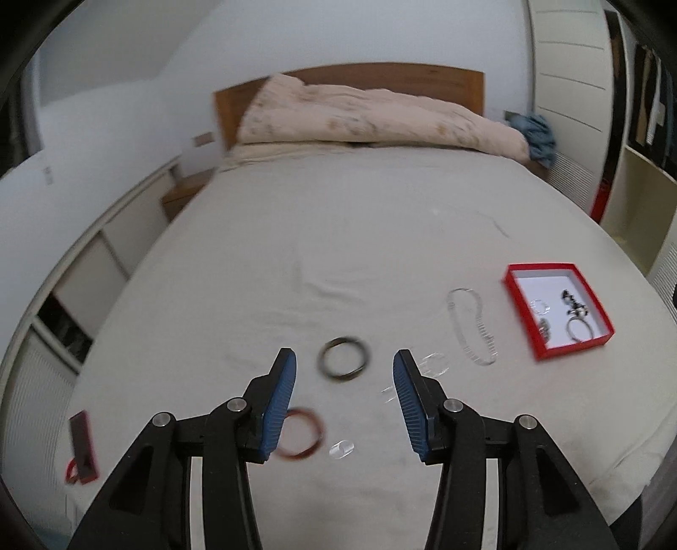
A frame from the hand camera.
- camera-nearest of the bed near (338,236) and the folded pink duvet near (372,118): the bed
- camera depth of pixel (405,187): 83.2 cm
- depth at pixel (395,300): 46.9 cm
- shallower of pixel (190,215) and pixel (467,325): pixel (467,325)
